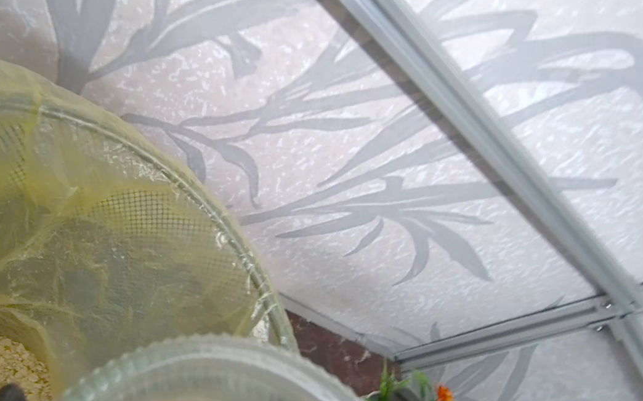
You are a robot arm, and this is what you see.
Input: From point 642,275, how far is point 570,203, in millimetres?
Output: approximately 242 mm
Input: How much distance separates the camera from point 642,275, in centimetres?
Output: approximately 76.2 cm
